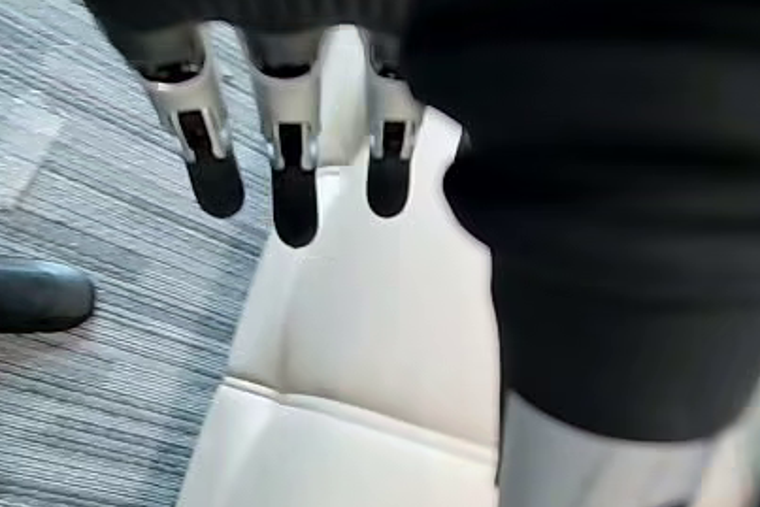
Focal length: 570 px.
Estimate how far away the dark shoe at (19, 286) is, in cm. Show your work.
Actual span: about 6.9 cm
Opposite edges: (19, 259), (19, 332)
Apparent span = 332 - 259 = 73 px
Depth = focal length * actual span / apparent span = 570 * 6.9 / 73 = 53.9 cm
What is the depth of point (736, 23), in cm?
4.7
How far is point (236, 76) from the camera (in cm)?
65.2
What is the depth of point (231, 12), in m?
0.074
